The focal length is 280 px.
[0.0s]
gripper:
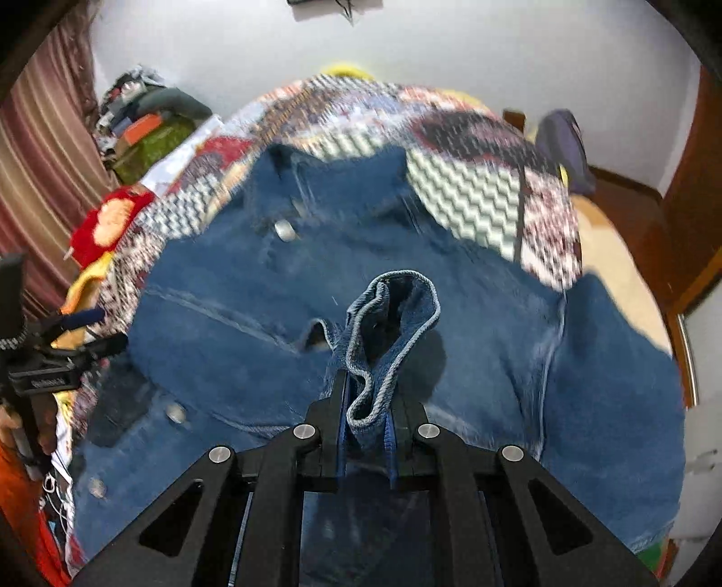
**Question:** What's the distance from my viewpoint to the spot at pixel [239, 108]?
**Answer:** 1217 millimetres

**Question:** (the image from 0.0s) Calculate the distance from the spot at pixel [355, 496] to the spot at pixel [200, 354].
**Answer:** 178 millimetres

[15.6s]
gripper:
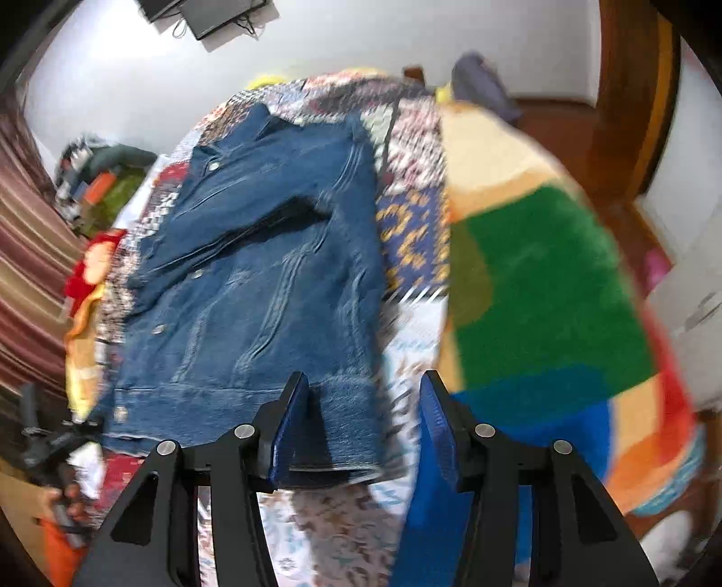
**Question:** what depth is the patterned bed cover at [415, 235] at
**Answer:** 230 millimetres

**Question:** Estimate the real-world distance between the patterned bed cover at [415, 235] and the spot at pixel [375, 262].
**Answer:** 54 millimetres

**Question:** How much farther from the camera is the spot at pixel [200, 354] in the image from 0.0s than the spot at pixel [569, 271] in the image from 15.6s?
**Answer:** 66 millimetres

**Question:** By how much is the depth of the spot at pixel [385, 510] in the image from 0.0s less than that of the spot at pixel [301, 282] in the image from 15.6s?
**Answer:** 92 millimetres

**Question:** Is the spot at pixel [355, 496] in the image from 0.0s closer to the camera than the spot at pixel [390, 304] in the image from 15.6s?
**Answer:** yes

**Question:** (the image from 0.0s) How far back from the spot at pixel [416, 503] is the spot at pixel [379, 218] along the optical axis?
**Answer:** 131 millimetres

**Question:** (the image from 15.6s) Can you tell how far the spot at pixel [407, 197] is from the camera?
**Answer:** 258 millimetres

